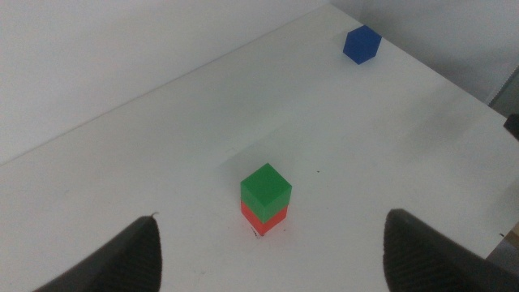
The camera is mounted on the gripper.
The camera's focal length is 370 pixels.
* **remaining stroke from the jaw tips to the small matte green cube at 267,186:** 33 cm
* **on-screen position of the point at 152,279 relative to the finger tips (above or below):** below
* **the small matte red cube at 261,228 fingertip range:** 43 cm
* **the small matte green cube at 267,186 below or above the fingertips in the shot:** above
